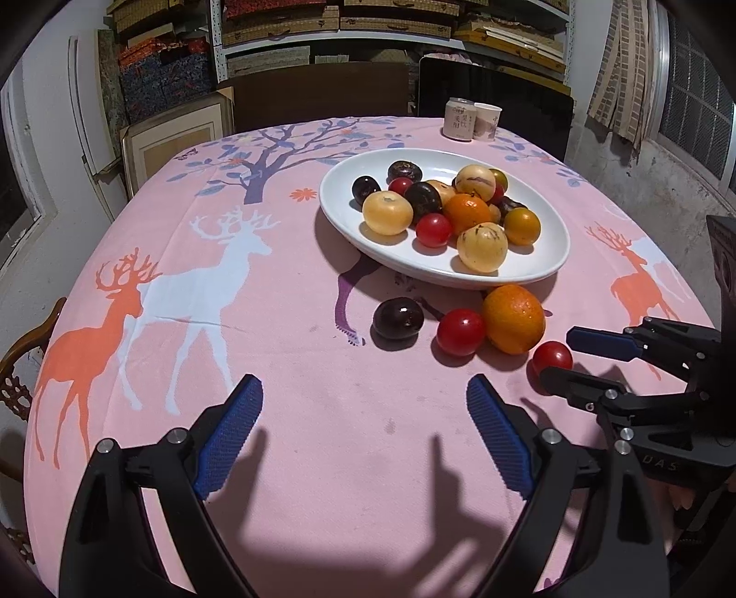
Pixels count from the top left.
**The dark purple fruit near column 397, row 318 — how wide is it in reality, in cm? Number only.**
3.2

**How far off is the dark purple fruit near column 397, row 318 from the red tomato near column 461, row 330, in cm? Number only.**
4.0

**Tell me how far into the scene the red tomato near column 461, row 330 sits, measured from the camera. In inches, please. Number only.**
6.4

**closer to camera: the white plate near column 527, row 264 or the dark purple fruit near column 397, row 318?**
dark purple fruit

